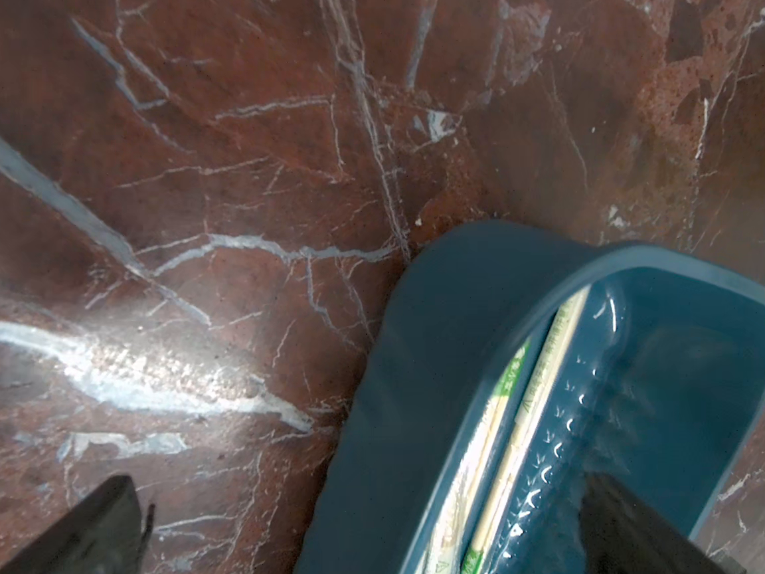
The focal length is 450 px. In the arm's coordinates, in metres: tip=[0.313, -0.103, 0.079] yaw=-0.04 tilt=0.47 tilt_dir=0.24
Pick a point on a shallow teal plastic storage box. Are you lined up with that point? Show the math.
Shallow teal plastic storage box: at (411, 402)
Spot straight below the gripper: (269, 338)
Error right in the image ≈ 0.033 m
Error up in the image ≈ -0.010 m
Image right, in the arm's axes = (cos(yaw), sin(yaw)) = (cos(-0.04), sin(-0.04)) = (0.999, -0.040)
Image up, in the arm's axes = (-sin(yaw), cos(yaw)) = (0.040, 0.999)
Move = error right × image right + error up × image up = 0.033 × (0.999, -0.040) + (-0.010) × (0.040, 0.999) = (0.033, -0.011) m
Goal = tip + move = (0.313, -0.103) + (0.033, -0.011) = (0.346, -0.114) m
Length of the move = √(0.033² + (-0.011)²) = 0.035 m
Lined up (within 0.02 m)? 0.035 ≥ 0.02, so no
